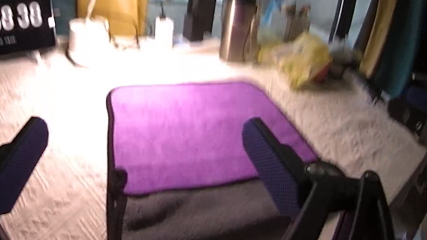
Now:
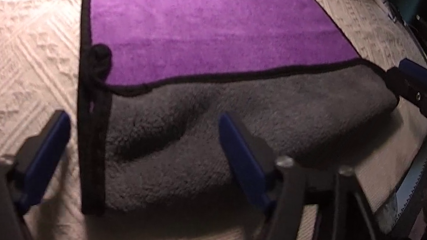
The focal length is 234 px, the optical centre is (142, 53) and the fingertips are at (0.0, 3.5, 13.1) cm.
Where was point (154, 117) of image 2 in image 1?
[149, 209]
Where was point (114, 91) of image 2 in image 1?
[128, 195]
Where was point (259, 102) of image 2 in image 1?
[216, 201]
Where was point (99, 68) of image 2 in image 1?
[120, 182]
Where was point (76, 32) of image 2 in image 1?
[105, 157]
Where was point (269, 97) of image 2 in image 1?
[223, 198]
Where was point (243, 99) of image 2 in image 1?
[205, 199]
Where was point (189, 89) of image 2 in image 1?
[171, 194]
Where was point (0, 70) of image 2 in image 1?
[56, 177]
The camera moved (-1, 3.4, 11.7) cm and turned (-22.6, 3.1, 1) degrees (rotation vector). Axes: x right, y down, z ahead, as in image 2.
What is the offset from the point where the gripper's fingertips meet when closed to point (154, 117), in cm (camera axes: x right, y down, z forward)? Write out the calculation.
Same point in image 1: (149, 209)
Lens distortion: too large to triangulate
Depth ≈ 12.3 cm
Right of the camera = (x − centre x) × depth / focal length = (154 − 142) × 12.3 / 234 = 0.6 cm
Down from the camera = (y − centre y) × depth / focal length = (117 − 53) × 12.3 / 234 = 3.4 cm
From the fingertips = (right, down, depth) − fingertips = (0.6, 3.4, 12.3) − (0.0, 3.5, 13.1) = (0.6, -0.1, -0.8) cm
Between the fingers? yes
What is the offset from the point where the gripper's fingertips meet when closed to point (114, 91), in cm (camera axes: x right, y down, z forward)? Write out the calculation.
Same point in image 1: (128, 195)
Lens distortion: too large to triangulate
Depth ≈ 13.7 cm
Right of the camera = (x − centre x) × depth / focal length = (114 − 142) × 13.7 / 234 = -1.6 cm
Down from the camera = (y − centre y) × depth / focal length = (91 − 53) × 13.7 / 234 = 2.2 cm
From the fingertips = (right, down, depth) − fingertips = (-1.6, 2.2, 13.7) − (0.0, 3.5, 13.1) = (-1.6, -1.3, 0.6) cm
Between the fingers? maybe
